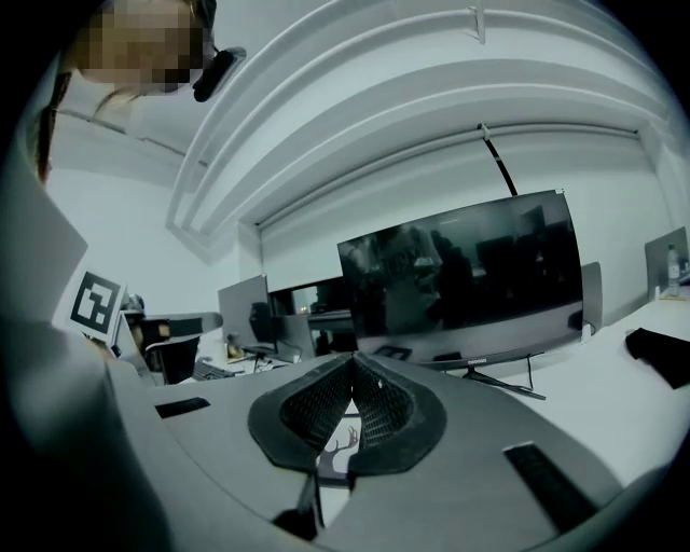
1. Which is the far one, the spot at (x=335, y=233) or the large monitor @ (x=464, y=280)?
The spot at (x=335, y=233).
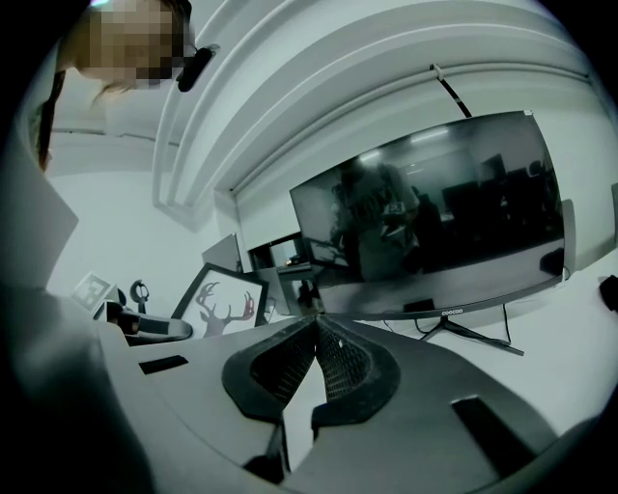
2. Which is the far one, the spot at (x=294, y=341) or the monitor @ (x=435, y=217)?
The monitor @ (x=435, y=217).
